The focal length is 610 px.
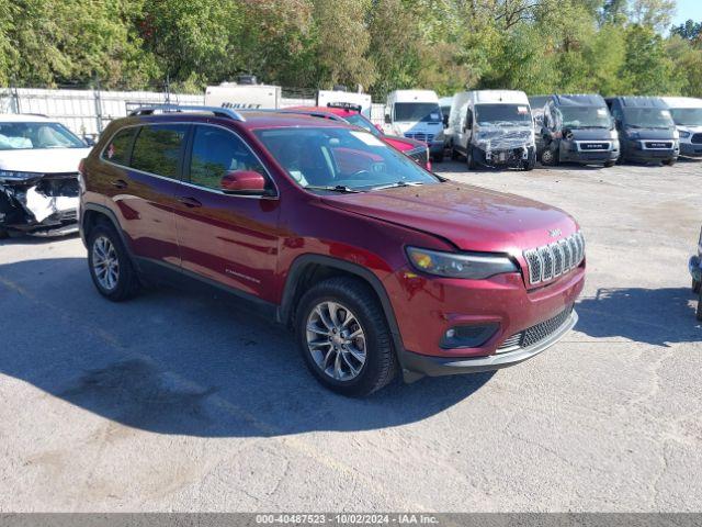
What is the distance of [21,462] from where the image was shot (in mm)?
3281

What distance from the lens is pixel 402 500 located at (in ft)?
9.80

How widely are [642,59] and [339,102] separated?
3392 centimetres

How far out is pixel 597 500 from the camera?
299 cm

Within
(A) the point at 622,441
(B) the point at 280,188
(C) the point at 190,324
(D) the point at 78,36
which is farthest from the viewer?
(D) the point at 78,36

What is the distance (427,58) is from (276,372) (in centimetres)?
3603

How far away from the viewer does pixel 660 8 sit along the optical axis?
59.6 m

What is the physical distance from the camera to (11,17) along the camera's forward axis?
21.1m

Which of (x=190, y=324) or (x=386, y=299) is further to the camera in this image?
(x=190, y=324)

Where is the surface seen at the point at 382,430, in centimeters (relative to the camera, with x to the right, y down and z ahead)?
(19, 99, 360)

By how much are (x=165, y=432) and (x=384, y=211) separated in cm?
186

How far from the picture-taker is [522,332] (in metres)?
3.65

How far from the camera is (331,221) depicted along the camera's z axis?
3803 mm

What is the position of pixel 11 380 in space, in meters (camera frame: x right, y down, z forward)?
(-2.36, 0.81, 4.22)

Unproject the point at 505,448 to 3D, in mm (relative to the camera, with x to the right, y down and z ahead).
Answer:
(869, 1042, 3420)

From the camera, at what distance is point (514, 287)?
11.4 ft

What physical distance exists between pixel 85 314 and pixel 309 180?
267 centimetres

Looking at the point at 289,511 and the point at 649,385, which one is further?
the point at 649,385

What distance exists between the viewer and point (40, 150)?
8.86m

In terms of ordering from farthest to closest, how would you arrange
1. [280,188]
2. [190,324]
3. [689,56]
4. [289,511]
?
[689,56]
[190,324]
[280,188]
[289,511]

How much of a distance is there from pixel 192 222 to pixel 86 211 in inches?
75.9

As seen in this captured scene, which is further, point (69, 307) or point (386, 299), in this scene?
point (69, 307)

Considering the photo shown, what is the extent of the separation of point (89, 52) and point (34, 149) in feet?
64.0
